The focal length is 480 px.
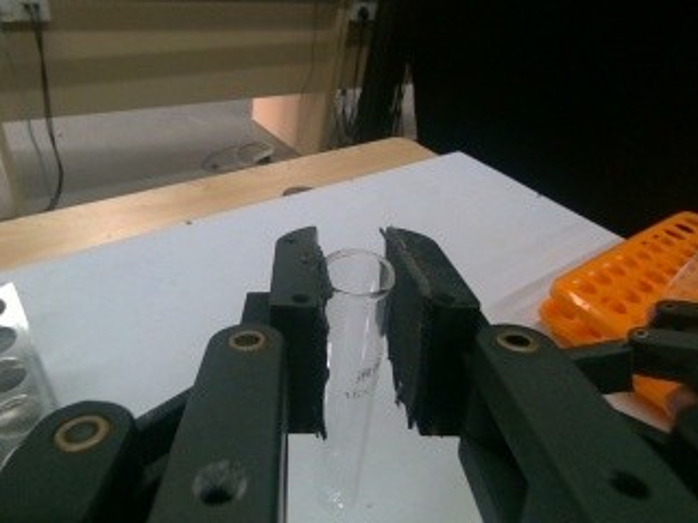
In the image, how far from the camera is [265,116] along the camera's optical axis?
2.293 meters

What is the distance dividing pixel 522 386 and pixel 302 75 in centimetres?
177.5

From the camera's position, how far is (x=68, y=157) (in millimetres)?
1760

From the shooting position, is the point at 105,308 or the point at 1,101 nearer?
the point at 105,308

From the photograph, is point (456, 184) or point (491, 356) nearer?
point (491, 356)

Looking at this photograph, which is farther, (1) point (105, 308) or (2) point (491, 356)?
(1) point (105, 308)

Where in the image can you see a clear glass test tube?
(354,360)

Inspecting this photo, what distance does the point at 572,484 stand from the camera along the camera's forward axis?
0.050m

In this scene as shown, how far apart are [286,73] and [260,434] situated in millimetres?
1747

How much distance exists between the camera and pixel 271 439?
0.053m

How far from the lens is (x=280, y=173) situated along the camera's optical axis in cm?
56.8

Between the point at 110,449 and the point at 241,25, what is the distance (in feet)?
5.353

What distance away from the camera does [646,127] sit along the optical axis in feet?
3.165

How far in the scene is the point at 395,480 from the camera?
266 mm

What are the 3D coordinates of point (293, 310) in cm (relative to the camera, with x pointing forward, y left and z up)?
(8.1, 1.0, -0.8)

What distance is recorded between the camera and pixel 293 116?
80.02 inches

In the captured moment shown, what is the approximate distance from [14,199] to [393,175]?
1390 mm

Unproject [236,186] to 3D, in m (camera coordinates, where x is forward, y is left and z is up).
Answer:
(0.527, 0.127, 0.085)
